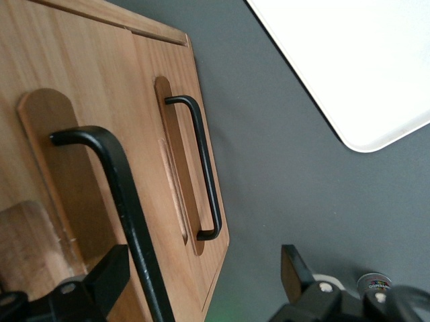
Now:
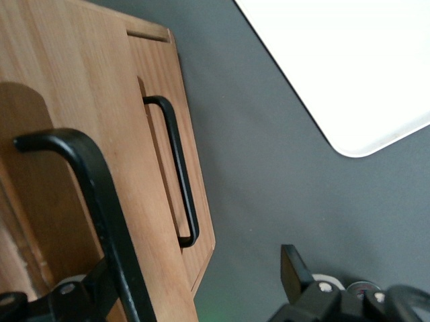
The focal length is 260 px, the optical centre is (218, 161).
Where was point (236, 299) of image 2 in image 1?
[250, 295]
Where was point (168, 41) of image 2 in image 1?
[186, 45]
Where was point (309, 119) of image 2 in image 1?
[321, 117]
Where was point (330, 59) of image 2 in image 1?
[340, 60]
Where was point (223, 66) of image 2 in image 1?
[238, 69]
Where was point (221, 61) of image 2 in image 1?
[236, 63]
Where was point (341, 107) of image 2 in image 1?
[351, 105]
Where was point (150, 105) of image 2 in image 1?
[176, 104]
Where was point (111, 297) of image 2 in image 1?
on the gripper
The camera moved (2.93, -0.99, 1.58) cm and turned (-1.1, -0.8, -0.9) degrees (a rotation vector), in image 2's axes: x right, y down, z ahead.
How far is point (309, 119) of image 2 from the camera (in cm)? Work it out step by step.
In image 1: (321, 117)
Lens distortion: small
Without the rotation = (321, 117) rotated by (1.1, 0.8, 0.9) degrees = (326, 113)
Shift in x = 326 - 309 = 17 px
Pixels from centre = 326 - 218 = 108 px
Depth = (focal length * move right - pixels from centre * move ahead) / shift = (260 * 2.93 - 108 * 1.58) / 17 = (761.8 - 170.64) / 17 = 591.16 / 17 = 34.8 cm
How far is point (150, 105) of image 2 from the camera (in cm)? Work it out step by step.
In image 1: (176, 104)
Lens distortion: small
Without the rotation = (176, 104) rotated by (1.1, 0.8, 0.9) degrees = (180, 98)
Shift in x = 180 - 150 = 30 px
Pixels from centre = 180 - 218 = -38 px
Depth = (focal length * move right - pixels from centre * move ahead) / shift = (260 * 2.93 - (-38) * 1.58) / 30 = (761.8 - (-60.04)) / 30 = 821.84 / 30 = 27.4 cm
